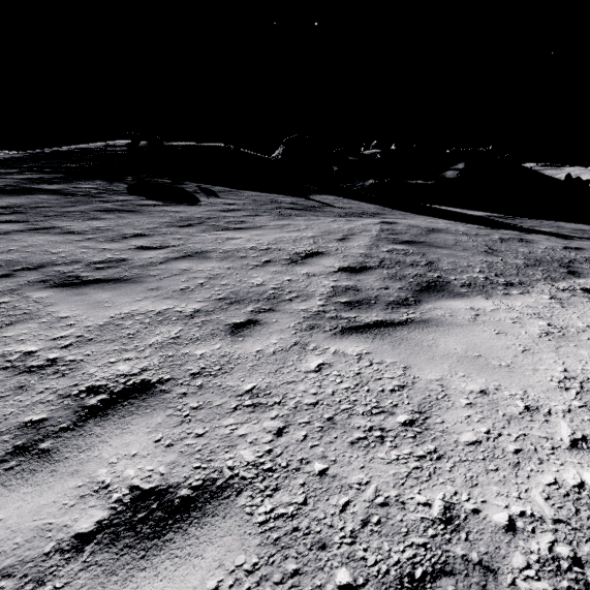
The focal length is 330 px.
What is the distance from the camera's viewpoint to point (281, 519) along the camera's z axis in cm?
151

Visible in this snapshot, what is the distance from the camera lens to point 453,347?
110 inches

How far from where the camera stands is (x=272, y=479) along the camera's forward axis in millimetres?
1706

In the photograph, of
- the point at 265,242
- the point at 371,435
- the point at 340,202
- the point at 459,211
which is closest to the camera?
the point at 371,435

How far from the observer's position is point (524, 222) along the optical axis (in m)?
15.3

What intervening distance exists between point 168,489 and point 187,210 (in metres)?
9.69

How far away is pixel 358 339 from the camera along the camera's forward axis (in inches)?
121

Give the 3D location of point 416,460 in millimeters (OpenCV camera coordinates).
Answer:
(644, 868, 1744)

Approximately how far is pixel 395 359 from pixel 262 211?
9.07 metres

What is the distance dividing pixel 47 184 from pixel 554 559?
15.9 m

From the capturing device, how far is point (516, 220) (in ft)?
51.9

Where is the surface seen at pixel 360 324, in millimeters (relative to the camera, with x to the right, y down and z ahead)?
(671, 303, 3378)

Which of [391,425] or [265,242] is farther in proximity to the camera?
[265,242]

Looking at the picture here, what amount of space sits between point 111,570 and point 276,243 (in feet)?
19.1

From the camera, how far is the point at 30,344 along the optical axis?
3.17 metres

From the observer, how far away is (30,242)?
6.56 meters

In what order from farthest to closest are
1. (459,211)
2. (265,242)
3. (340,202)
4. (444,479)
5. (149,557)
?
(459,211)
(340,202)
(265,242)
(444,479)
(149,557)

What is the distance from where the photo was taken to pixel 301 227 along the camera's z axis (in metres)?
8.22

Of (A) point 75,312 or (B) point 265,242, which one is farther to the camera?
(B) point 265,242

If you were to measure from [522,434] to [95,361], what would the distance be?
317cm

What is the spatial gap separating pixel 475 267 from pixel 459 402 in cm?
421

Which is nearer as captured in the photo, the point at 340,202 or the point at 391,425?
the point at 391,425

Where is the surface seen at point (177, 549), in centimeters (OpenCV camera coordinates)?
(-49, 107, 143)
